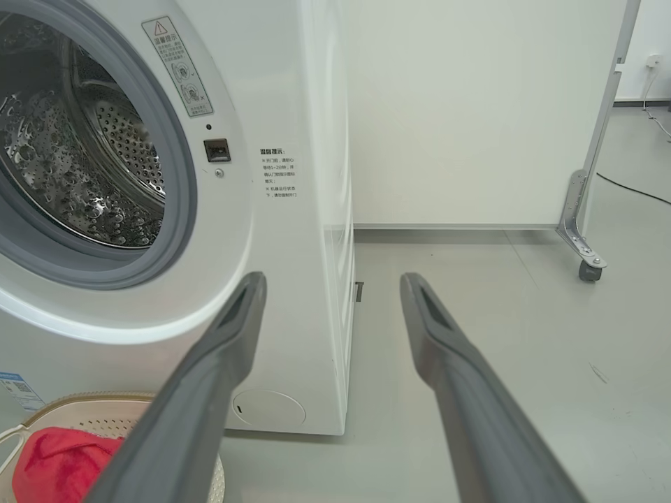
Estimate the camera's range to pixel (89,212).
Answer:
24.9 in
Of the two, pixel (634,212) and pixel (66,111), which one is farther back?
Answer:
Pixel (634,212)
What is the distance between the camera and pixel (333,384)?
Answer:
17.8 in
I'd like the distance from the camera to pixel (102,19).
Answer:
11.0 in
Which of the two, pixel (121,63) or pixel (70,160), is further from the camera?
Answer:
Pixel (70,160)
